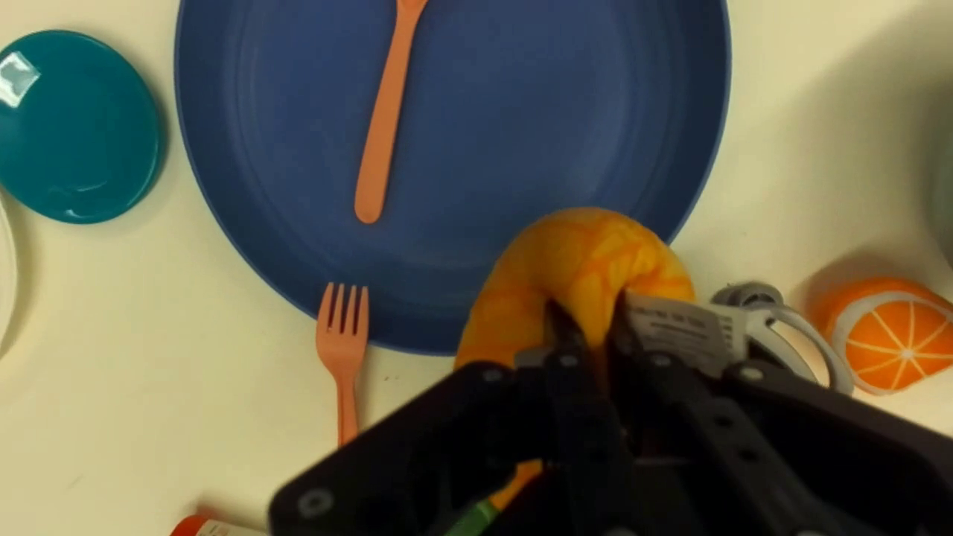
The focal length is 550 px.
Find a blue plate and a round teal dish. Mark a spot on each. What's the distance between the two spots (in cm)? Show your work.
Blue plate: pixel (521, 126), depth: about 27.3 cm
Round teal dish: pixel (78, 135), depth: about 29.2 cm
Offset across the image: about 23.5 cm
Depth offset = 29.2 - 27.3 = 1.9 cm
Total distance = sqrt(offset across the image^2 + depth offset^2) = sqrt(23.5^2 + 1.9^2) = 23.6 cm
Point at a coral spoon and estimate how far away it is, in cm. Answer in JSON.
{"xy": [383, 135], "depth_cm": 26.9}
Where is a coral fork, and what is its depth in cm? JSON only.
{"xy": [345, 341], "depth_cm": 26.0}
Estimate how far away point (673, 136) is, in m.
0.258
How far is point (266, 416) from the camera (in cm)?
31.4
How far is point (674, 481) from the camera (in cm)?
9.2
